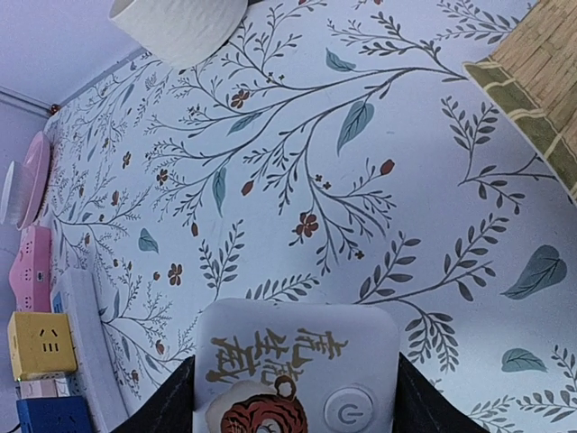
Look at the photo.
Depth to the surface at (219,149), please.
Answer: 20.4 centimeters.
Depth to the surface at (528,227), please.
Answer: 10.6 centimeters.
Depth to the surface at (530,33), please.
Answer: 9.1 centimeters.
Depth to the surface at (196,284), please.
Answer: 19.3 centimeters.
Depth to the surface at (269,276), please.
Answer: 16.7 centimeters.
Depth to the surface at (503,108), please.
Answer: 8.9 centimeters.
